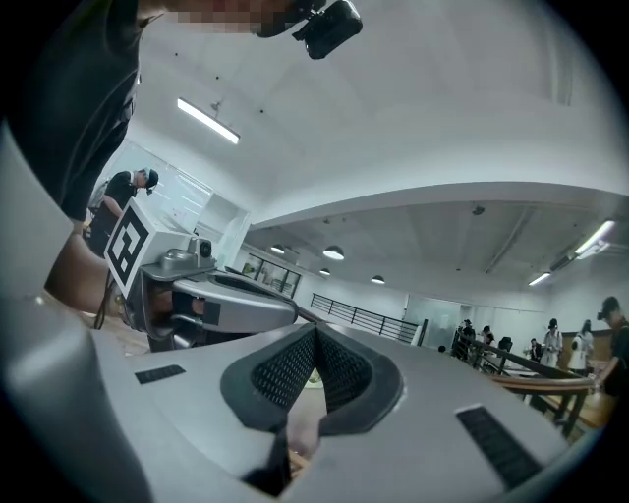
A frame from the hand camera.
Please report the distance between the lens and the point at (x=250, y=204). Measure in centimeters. Around 323.3 centimeters.
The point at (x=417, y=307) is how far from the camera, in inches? Approximately 198.7 inches.
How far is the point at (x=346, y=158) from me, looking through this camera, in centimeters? 178.0 centimeters from the camera.
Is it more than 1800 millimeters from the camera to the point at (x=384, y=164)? No
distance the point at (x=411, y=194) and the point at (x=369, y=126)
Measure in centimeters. The distance is about 151.8 centimeters.
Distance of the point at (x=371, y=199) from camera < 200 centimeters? Yes
